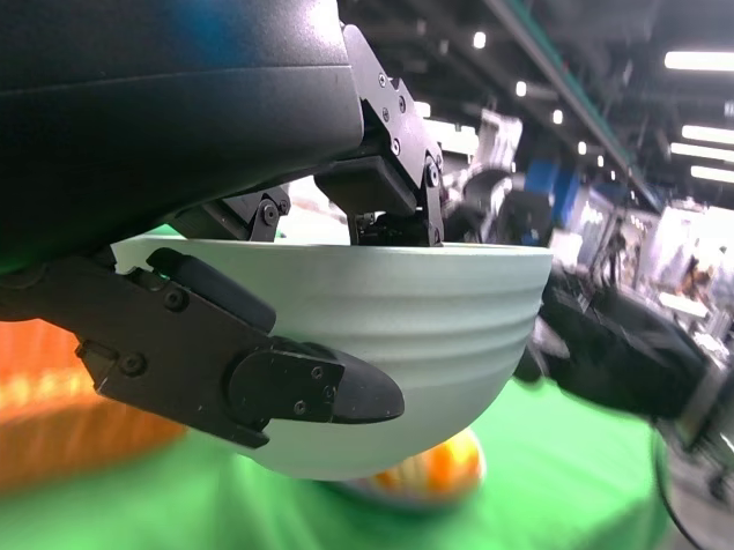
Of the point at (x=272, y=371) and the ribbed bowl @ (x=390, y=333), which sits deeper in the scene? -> The ribbed bowl @ (x=390, y=333).
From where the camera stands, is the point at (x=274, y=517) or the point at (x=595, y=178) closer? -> The point at (x=274, y=517).
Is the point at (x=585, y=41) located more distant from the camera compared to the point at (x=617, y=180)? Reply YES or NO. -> NO.
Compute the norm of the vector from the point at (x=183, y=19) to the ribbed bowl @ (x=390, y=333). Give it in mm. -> Approx. 102 millimetres.
